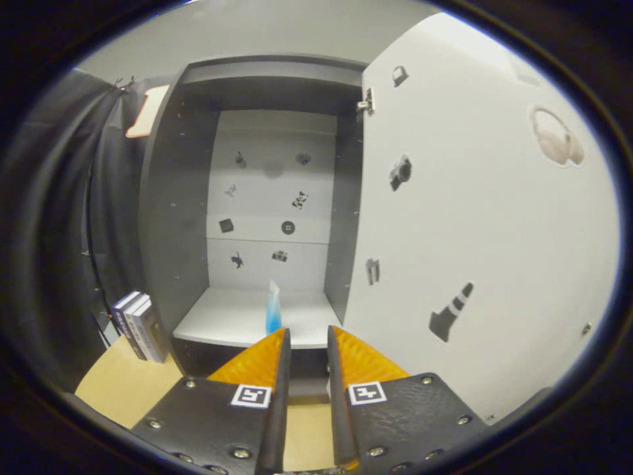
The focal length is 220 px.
From the lens, pixel (171, 150) is about 30.0 cm away.
Out of pixel (165, 293) and the cabinet shelf near (232, 322), closest to the camera is pixel (165, 293).
Checking pixel (242, 235) against pixel (179, 176), the one with less depth is pixel (179, 176).
The actual distance between pixel (179, 176) and the cabinet shelf near (232, 322) is close to 36.0 cm.
The distance from the camera to pixel (275, 239) comes out to 59.0 cm.
Pixel (261, 223) lies at roughly 57.9 cm from the camera.
Along the camera's viewing axis, pixel (304, 179) is 58.4 cm out.
Going straight from pixel (171, 150) to pixel (165, 293) covers 30.4 cm.
